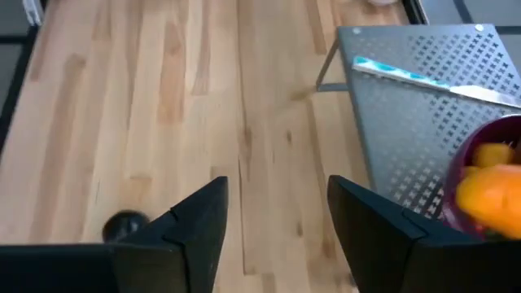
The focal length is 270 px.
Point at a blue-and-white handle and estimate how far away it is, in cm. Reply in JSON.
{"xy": [366, 65], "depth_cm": 31.0}
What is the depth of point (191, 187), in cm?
39.7
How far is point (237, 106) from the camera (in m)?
0.451
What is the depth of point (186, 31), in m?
0.506
